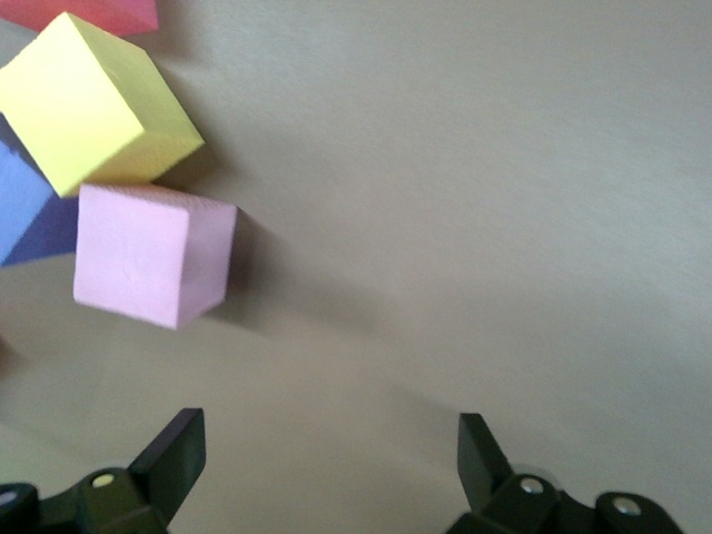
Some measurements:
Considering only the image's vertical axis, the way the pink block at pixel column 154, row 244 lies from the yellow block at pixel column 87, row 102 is down.
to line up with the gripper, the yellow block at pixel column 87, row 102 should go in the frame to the right.
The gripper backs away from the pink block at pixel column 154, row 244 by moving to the right.
